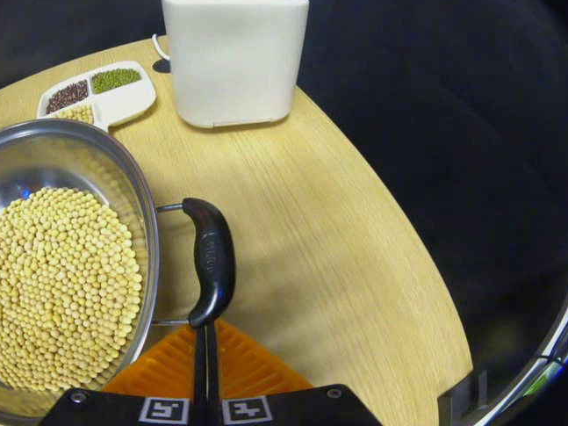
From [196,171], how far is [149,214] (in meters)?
0.112

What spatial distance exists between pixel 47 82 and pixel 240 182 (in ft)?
1.408

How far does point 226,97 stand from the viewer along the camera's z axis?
24.1cm

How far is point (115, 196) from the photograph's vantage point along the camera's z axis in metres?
0.184

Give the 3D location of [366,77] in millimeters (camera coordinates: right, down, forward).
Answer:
(234, -372, 620)

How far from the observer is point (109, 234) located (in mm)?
181

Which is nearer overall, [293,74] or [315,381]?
[315,381]

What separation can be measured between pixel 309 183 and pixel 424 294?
15.6cm

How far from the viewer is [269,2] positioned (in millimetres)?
164

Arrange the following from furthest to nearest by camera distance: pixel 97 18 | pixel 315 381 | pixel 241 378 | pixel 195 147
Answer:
pixel 97 18 → pixel 195 147 → pixel 315 381 → pixel 241 378

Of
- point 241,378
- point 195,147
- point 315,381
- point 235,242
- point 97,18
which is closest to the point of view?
point 241,378

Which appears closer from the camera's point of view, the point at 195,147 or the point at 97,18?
the point at 195,147

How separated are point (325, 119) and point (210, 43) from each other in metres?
0.168

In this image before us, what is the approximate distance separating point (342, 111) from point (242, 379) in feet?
2.559

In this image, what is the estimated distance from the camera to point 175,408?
5.9 centimetres

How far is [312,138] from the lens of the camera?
0.959 ft

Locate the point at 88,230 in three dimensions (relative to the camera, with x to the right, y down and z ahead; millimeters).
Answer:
(-149, 18, 178)

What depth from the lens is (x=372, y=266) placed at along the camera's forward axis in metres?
0.223

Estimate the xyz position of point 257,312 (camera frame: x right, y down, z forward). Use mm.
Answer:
(-15, 80, 189)

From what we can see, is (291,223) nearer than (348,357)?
No

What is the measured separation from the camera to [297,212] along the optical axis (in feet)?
0.783

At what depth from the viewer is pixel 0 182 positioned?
157 millimetres

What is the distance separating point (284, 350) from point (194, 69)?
0.265 m
